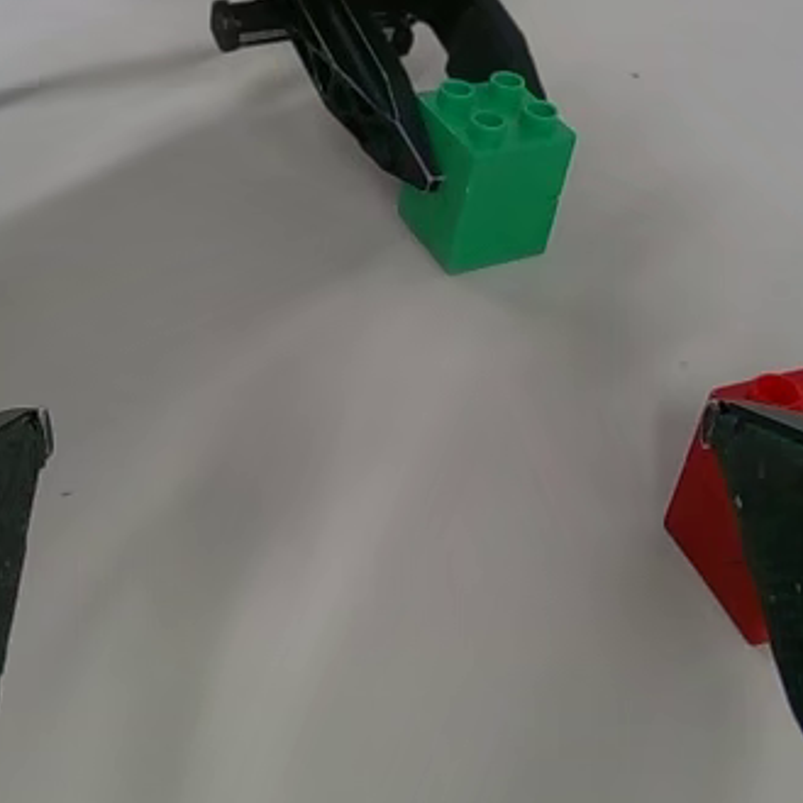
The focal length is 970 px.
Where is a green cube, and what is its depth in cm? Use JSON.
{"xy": [501, 140], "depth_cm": 23.8}
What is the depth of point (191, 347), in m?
0.242
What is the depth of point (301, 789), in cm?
15.8
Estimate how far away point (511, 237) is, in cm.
25.9
